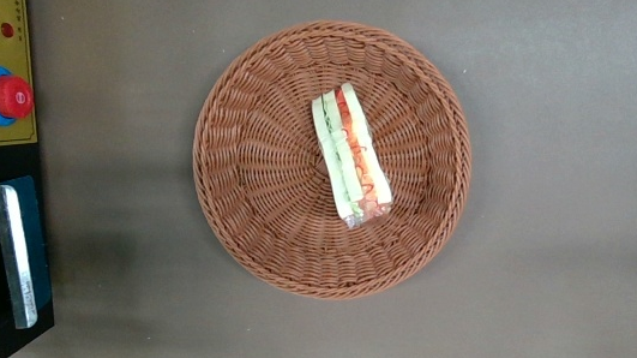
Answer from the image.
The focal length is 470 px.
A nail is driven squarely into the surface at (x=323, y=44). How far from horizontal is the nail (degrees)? 32°
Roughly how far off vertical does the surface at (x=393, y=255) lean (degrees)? 35°
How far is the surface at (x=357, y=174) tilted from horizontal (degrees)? 42°
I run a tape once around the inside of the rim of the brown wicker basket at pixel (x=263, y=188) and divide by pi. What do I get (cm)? 26.8 cm
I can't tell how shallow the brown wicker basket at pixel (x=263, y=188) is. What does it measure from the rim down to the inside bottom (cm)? 4.3 cm
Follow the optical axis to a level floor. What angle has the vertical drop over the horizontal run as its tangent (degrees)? 79°
